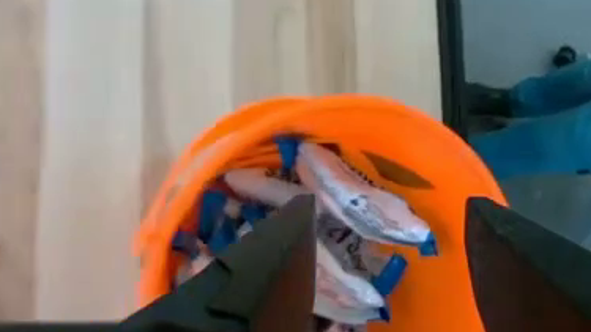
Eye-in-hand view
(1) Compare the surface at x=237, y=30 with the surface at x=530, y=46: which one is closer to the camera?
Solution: the surface at x=237, y=30
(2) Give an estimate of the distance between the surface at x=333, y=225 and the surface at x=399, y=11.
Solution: ~15.7 centimetres
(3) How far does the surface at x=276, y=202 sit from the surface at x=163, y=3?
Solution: ~12.3 centimetres
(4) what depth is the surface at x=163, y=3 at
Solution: ~27.3 centimetres
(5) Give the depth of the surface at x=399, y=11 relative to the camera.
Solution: ~32.3 centimetres
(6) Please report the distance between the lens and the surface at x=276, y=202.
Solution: ~24.6 centimetres
